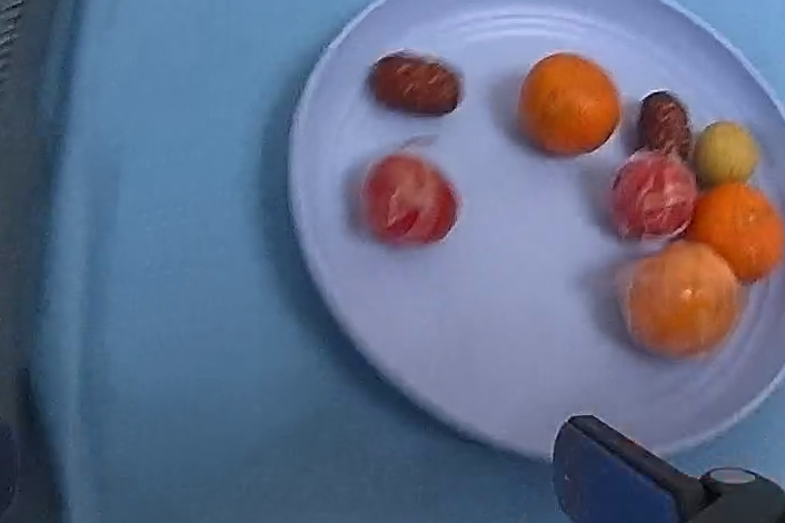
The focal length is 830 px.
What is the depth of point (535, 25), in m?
0.318
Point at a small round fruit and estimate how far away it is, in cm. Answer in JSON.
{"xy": [410, 198], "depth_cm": 26.6}
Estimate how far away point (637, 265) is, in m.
0.257
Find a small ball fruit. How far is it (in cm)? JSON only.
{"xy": [725, 154], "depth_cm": 27.9}
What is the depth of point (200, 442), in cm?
25.2
